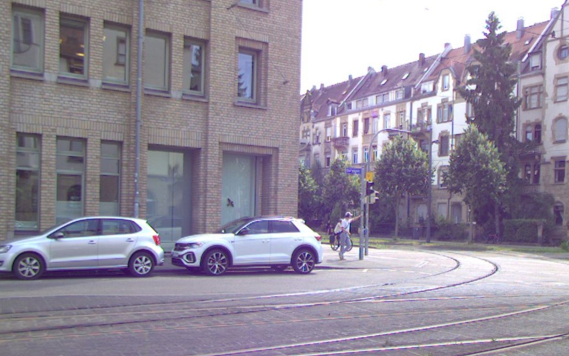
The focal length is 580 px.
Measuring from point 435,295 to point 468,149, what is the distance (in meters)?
32.4

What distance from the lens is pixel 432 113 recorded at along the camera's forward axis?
65819 mm

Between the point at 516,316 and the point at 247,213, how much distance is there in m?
13.9

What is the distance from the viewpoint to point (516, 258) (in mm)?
23033

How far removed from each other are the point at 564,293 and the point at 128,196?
12.8m

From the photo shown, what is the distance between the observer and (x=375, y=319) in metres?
8.40

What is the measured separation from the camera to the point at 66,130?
1803 centimetres

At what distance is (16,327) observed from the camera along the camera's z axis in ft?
24.6

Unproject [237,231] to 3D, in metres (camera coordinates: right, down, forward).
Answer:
(-1.24, 1.37, 15.41)

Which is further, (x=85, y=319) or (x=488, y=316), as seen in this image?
(x=488, y=316)

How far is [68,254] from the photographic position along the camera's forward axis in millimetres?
13544

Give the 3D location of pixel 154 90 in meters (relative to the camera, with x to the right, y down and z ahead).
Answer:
(-4.12, -2.64, 19.22)

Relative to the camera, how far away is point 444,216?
55.7 m

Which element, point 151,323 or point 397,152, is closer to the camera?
point 151,323

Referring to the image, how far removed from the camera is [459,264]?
19421 mm

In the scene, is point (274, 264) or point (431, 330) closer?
point (431, 330)

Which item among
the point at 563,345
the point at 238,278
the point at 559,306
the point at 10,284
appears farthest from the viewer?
the point at 238,278

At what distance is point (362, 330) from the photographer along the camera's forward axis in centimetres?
749

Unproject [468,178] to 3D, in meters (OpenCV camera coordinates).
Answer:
(13.68, 0.03, 42.63)

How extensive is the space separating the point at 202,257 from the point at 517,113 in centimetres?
4881

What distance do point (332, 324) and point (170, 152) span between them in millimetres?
13708

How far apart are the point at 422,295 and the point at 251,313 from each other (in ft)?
12.8

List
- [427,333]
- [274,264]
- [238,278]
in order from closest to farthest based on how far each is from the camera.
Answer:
[427,333] < [238,278] < [274,264]
